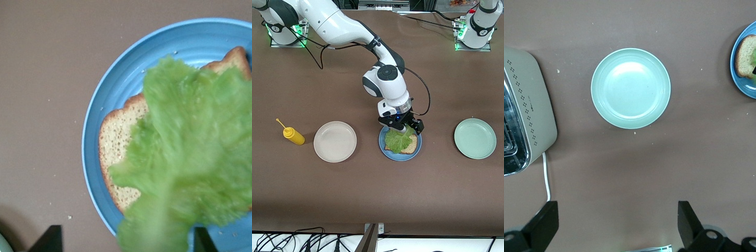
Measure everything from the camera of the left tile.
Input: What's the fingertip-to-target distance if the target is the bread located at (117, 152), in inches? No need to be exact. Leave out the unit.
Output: 3
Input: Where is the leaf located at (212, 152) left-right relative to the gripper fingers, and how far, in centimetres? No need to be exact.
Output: 6 right
